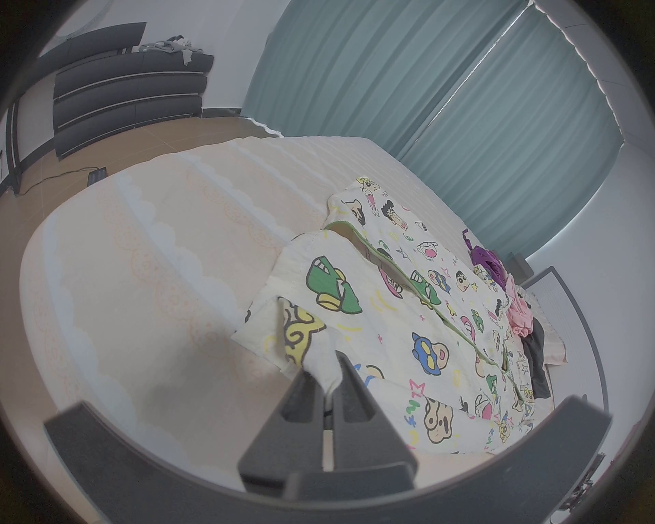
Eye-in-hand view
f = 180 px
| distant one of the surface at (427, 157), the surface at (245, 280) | the surface at (427, 157) |
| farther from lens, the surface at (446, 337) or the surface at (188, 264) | the surface at (446, 337) |
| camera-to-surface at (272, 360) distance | 8.1 centimetres |
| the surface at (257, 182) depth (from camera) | 17.4 centimetres |
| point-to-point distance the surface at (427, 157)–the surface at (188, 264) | 163.1 centimetres |
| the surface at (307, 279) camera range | 11.8 centimetres |
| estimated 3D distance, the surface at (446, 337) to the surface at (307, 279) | 16.6 centimetres |
